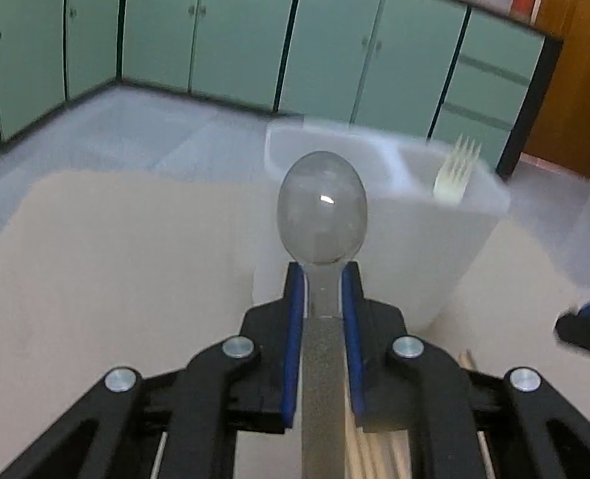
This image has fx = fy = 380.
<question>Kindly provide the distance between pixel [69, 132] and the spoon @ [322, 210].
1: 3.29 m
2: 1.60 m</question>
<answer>2</answer>
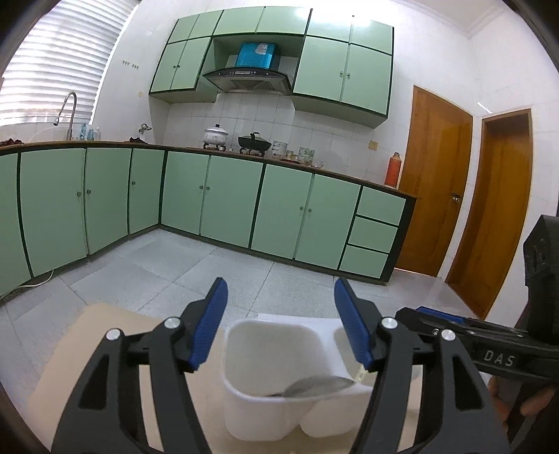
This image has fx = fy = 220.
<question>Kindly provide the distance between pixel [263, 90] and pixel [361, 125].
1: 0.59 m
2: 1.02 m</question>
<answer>2</answer>
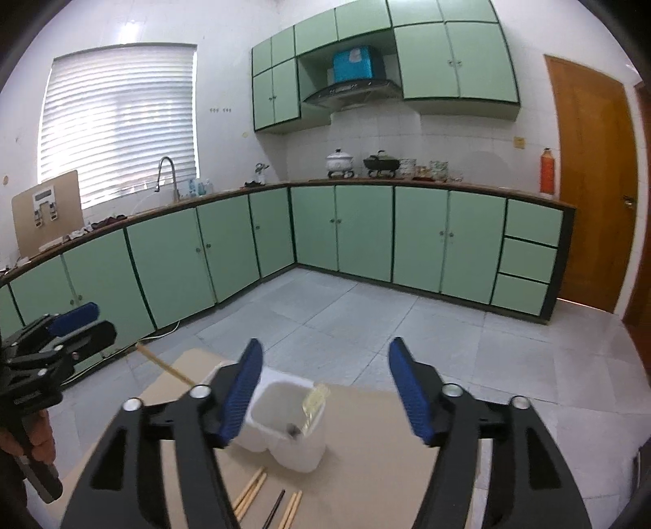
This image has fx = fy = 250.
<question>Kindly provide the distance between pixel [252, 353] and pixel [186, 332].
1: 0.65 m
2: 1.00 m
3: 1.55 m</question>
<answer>3</answer>
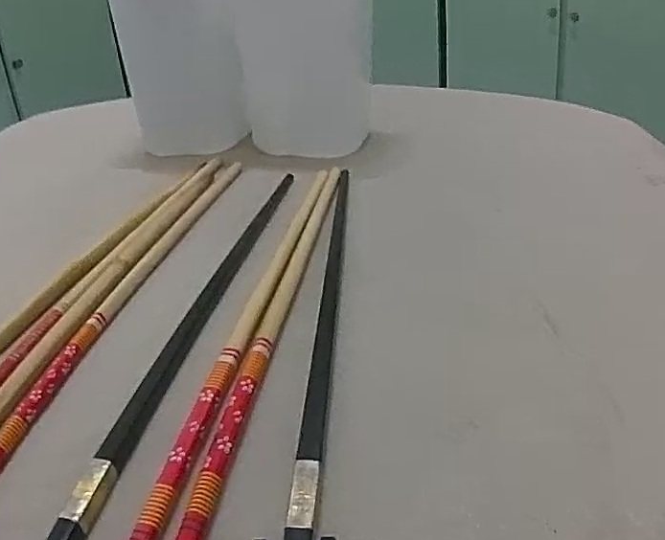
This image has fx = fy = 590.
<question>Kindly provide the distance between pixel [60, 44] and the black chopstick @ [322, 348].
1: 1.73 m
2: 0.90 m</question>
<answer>1</answer>
